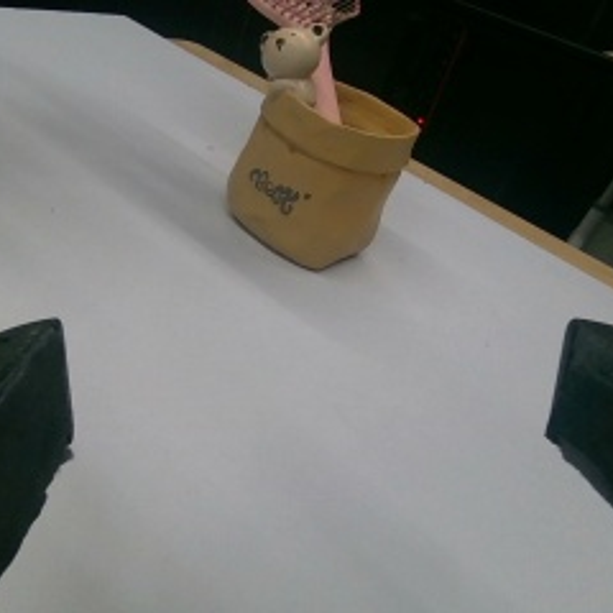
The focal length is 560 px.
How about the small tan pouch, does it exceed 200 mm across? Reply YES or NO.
NO
